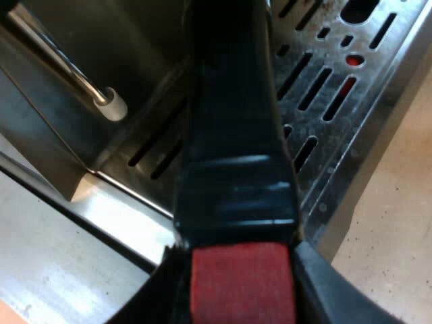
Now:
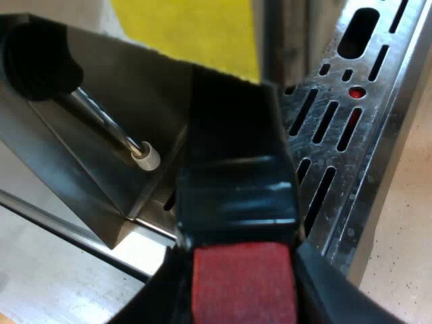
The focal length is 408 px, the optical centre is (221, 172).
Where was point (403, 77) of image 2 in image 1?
[407, 48]
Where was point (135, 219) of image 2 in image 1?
[96, 171]
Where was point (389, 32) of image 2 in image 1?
[399, 0]
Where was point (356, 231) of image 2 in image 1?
[329, 208]
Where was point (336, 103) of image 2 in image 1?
[330, 70]
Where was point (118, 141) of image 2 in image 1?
[78, 84]
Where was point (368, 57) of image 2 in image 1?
[373, 24]
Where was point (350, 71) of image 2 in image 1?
[351, 37]
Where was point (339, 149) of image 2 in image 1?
[324, 119]
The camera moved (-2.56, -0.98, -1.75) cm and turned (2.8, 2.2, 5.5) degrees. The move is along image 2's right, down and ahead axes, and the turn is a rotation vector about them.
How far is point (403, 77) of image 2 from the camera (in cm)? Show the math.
In image 1: (407, 48)
Lens distortion: small
Without the rotation = (407, 48) rotated by (-2.8, -2.2, -5.5) degrees = (375, 55)
Disparity in x = 375 - 403 = -28 px
Pixels from centre = 375 - 221 = 154 px
Depth = (focal length * move right - pixels from centre * move ahead) / disparity = (408 * (-2.56) - 154 * (-1.75)) / (-28) = (-1044.48 - (-269.5)) / (-28) = -774.98 / (-28) = 27.7 cm
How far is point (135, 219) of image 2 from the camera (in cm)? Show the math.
In image 1: (96, 171)
Lens distortion: small
Without the rotation = (96, 171) rotated by (-2.8, -2.2, -5.5) degrees = (80, 204)
Disparity in x = 80 - 135 = -55 px
Pixels from centre = 80 - 221 = -141 px
Depth = (focal length * move right - pixels from centre * move ahead) / disparity = (408 * (-2.56) - (-141) * (-1.75)) / (-55) = (-1044.48 - 246.75) / (-55) = -1291.23 / (-55) = 23.5 cm
